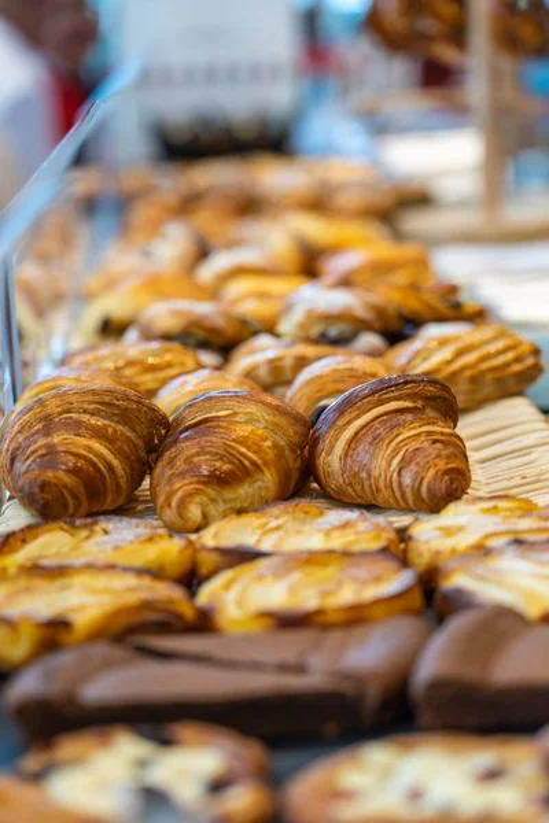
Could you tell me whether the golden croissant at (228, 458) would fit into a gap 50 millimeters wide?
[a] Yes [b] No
b
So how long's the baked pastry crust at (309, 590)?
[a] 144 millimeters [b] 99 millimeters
b
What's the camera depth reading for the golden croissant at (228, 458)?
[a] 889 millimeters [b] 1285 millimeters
a
